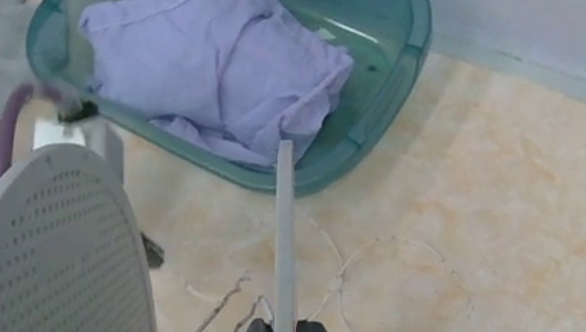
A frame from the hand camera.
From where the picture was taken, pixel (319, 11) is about 0.69 meters away.
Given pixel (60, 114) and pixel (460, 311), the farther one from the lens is pixel (460, 311).
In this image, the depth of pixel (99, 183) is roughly 0.19 meters.
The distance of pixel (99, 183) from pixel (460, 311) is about 0.41 meters.
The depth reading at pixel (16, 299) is 0.15 meters.
